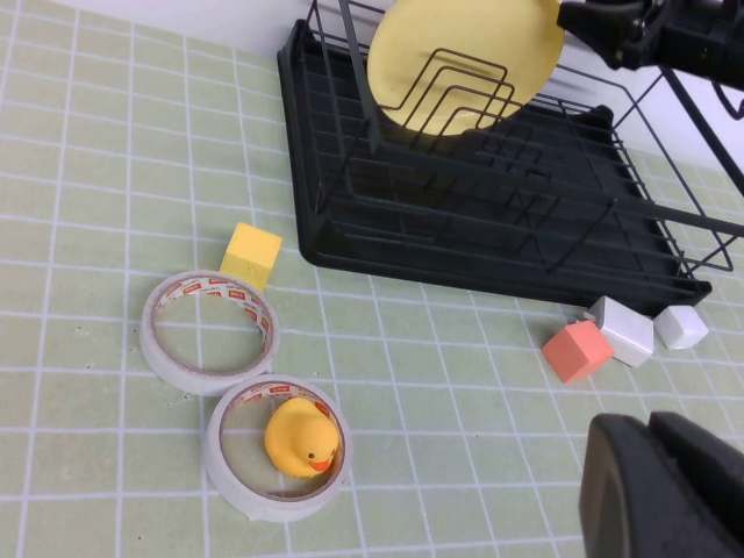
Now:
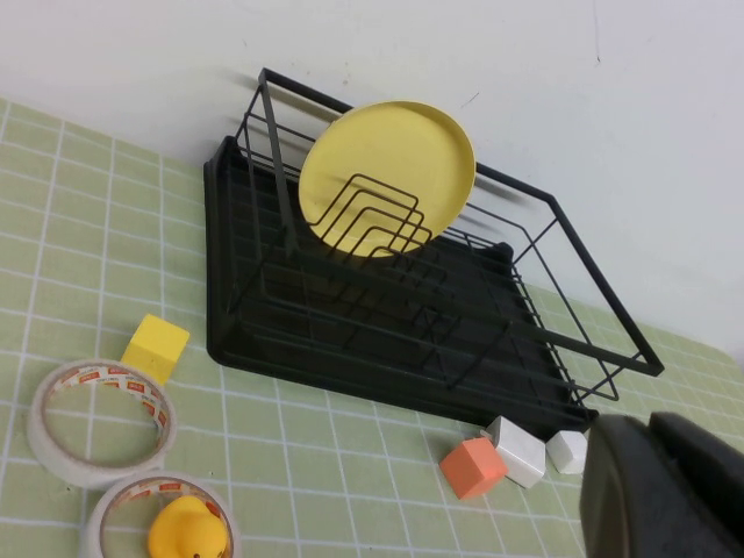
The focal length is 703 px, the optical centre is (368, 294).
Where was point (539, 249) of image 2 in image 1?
[643, 109]
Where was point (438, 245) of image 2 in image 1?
[530, 117]
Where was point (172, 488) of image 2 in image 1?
[282, 390]
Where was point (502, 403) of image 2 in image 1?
[606, 283]
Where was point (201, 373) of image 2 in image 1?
[297, 276]
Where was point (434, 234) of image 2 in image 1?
[524, 104]
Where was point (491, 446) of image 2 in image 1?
[595, 329]
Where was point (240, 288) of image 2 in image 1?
[326, 186]
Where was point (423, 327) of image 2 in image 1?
[518, 208]
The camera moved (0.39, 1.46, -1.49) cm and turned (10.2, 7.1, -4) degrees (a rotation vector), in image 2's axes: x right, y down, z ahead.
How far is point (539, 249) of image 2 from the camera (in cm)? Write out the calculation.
Same point in image 1: (643, 109)
Lens distortion: small
Corrected for the turn = (643, 109) rotated by (-10.2, -7.1, 4) degrees = (548, 258)
Shift in x = 548 - 539 = 9 px, too small to triangulate
Depth ≈ 98.2 cm
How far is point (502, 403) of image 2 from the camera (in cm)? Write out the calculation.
Same point in image 1: (606, 283)
Lens distortion: small
Corrected for the turn = (606, 283) rotated by (-10.2, -7.1, 4) degrees = (511, 421)
Shift in y = 421 - 403 = 18 px
Pixels from centre = 421 - 294 = 127 px
Depth = (focal length × move down - pixels from centre × move ahead) / shift = (703 × 1.46 - 127 × (-1.49)) / 18 = (1026.38 - (-189.23)) / 18 = 1215.61 / 18 = 67.5 cm
